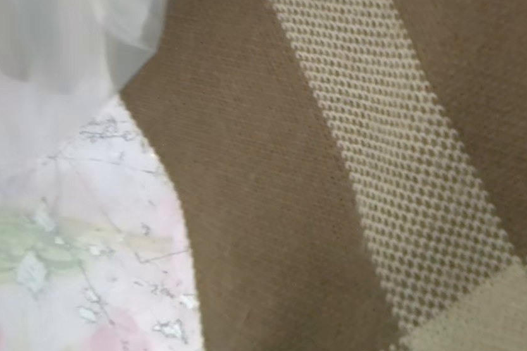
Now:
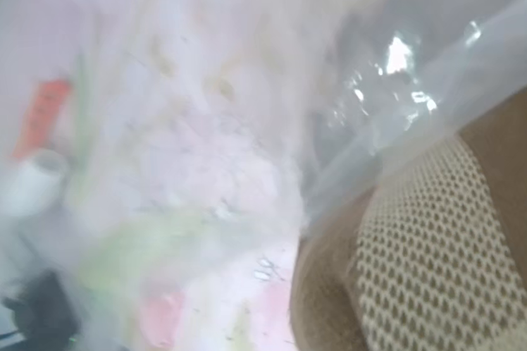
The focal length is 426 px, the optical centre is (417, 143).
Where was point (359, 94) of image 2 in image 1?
moved
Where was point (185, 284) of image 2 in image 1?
[0, 317]
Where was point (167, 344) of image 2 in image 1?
out of view
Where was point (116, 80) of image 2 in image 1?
out of view
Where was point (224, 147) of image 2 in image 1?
[45, 121]
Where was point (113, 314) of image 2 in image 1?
out of view
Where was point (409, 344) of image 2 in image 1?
moved
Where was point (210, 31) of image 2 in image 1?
out of view
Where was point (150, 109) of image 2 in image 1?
out of view
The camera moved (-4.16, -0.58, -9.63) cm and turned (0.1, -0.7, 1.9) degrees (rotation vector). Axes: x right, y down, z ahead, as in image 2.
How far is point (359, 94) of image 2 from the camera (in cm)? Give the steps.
Match in image 1: it moved, so can't triangulate
Depth ≈ 26.1 cm
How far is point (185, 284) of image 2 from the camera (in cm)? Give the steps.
Match in image 1: (0, 317)
Lens distortion: small, but non-square pixels can throw off triangulation
Depth ≈ 33.1 cm
